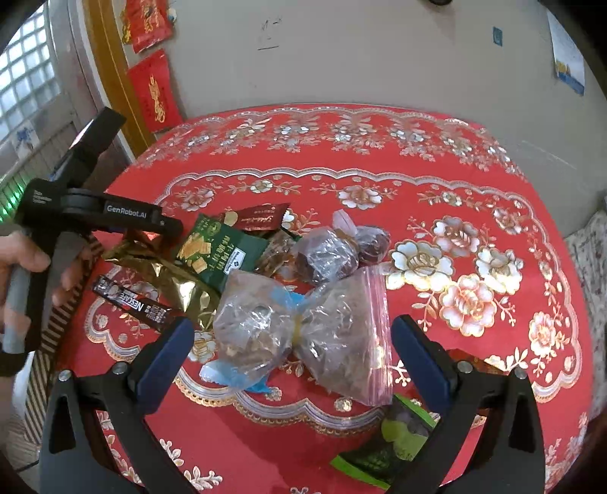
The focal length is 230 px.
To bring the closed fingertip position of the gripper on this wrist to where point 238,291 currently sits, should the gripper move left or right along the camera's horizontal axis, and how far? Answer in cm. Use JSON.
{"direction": "left", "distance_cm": 3.2}

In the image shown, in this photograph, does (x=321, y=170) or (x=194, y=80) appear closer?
(x=321, y=170)

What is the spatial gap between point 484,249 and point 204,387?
0.283 metres

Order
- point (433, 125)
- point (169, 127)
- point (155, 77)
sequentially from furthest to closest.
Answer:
point (169, 127) → point (155, 77) → point (433, 125)

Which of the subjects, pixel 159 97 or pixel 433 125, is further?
pixel 159 97

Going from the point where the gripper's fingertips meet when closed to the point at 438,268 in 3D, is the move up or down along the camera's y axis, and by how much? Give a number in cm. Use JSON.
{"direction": "up", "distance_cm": 2.0}

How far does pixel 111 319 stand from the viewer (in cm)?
18.4

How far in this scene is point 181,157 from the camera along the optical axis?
0.384 meters

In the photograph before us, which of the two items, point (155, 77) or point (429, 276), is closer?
point (429, 276)

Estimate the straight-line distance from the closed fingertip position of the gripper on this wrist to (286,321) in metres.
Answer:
0.008

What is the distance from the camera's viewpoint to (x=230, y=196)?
278 mm

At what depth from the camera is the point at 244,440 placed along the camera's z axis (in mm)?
116

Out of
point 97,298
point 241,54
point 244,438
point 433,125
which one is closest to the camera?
point 244,438

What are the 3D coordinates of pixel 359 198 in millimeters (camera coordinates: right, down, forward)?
(75, -55, 246)

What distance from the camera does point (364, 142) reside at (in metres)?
0.324

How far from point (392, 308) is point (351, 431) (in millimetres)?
96

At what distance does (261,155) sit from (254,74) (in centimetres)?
31.4

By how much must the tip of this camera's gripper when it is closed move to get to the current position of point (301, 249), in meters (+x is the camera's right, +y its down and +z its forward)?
(0.006, -0.037, 0.035)

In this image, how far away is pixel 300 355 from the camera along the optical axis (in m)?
0.124

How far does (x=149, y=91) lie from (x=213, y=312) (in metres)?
0.732

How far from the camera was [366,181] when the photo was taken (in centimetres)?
26.3

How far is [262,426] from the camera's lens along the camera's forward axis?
122 mm

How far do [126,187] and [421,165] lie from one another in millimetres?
508

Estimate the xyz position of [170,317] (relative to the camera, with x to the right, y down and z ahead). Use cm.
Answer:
(-10.2, 5.8, 17.3)

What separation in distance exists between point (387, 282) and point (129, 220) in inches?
8.32

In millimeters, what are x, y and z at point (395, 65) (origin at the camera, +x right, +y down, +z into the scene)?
(233, -408, 361)

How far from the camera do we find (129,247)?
19.7 cm
